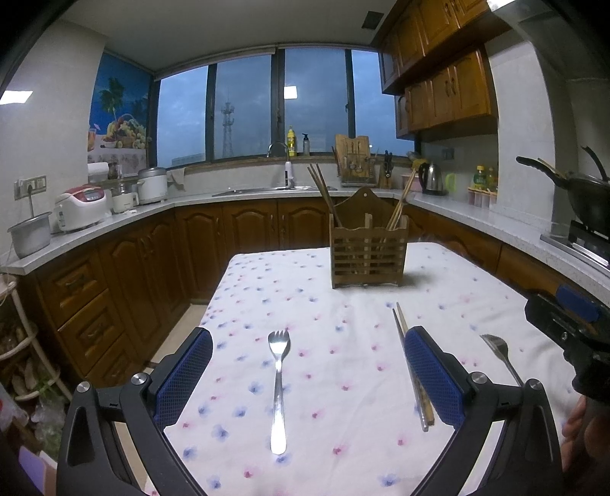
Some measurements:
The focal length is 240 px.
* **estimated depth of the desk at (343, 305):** 0.394 meters
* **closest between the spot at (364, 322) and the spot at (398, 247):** the spot at (364, 322)
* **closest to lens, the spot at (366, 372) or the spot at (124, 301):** the spot at (366, 372)
